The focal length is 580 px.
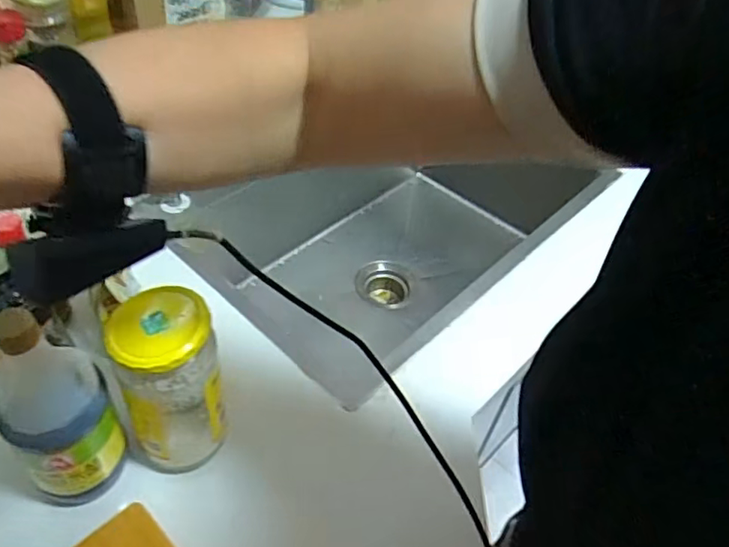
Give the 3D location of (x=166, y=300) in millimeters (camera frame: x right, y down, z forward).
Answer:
(-164, 22, 468)

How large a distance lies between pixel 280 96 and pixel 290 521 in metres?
0.405

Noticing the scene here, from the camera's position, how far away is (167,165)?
25.4 cm

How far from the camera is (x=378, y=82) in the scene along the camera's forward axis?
27.1 centimetres

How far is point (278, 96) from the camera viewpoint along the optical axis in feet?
0.914

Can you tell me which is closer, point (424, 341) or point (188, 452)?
point (188, 452)

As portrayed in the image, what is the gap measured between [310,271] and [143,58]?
786mm

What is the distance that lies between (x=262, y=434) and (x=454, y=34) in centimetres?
44.7

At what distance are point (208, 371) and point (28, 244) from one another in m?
0.248

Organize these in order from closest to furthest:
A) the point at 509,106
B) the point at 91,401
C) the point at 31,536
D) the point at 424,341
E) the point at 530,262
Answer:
the point at 509,106 < the point at 91,401 < the point at 31,536 < the point at 424,341 < the point at 530,262

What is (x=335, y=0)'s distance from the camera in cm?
75.4

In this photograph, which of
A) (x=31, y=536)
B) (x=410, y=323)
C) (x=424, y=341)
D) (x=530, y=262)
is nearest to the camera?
(x=31, y=536)

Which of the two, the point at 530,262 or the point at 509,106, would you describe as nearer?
the point at 509,106

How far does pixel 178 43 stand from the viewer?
254 mm

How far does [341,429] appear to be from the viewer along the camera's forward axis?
593 millimetres

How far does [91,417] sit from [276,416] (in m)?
0.195

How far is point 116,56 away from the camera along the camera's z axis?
0.233 metres

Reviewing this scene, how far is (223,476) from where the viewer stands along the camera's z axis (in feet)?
1.799

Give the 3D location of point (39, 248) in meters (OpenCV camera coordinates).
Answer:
(-0.147, -0.011, 0.251)

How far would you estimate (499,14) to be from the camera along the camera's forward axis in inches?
9.49

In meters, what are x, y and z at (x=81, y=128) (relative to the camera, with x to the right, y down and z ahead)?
(-0.113, -0.058, 0.221)

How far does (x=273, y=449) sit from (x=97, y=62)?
1.412 feet

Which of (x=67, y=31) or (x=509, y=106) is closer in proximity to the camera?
(x=509, y=106)
